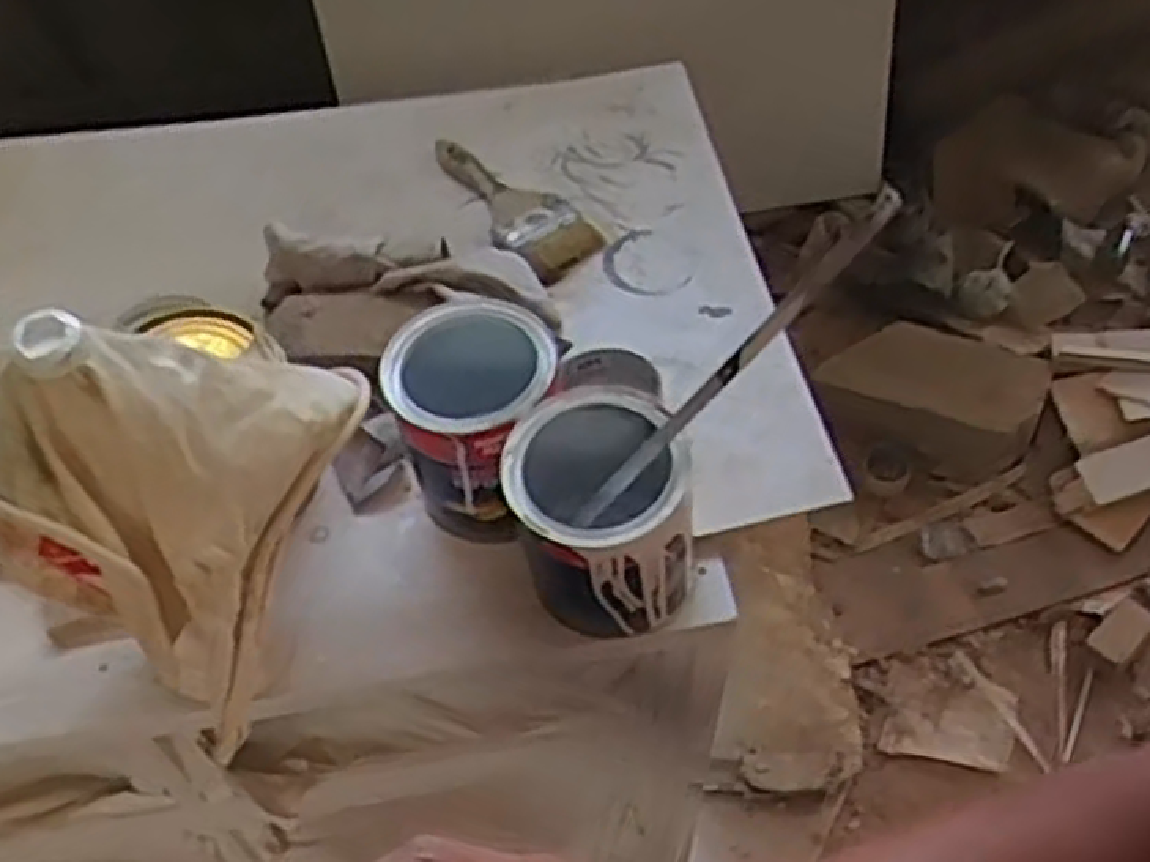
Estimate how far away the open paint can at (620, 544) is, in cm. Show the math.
Endpoints: (600, 385), (600, 639)
True size: about 15.5 cm
Size in the image = 639 - 385 = 254 px
Focal length: about 1120 px
Distance = focal length * true size / size in the image = 1120 * 15.5 / 254 = 68.3 cm
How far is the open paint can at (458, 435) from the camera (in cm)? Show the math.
Endpoints: (469, 297), (469, 540)
True size: about 16.0 cm
Size in the image = 540 - 297 = 243 px
Distance = focal length * true size / size in the image = 1120 * 16.0 / 243 = 73.7 cm
